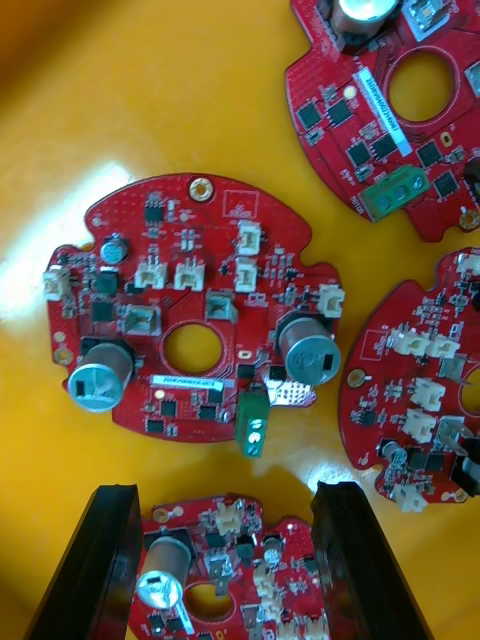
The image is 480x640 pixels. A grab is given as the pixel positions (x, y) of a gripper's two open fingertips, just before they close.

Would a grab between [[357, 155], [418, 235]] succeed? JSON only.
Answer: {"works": true}

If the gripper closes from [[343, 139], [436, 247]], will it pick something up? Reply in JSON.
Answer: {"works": true}

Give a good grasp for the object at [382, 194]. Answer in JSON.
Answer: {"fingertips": [[359, 149], [417, 237]]}

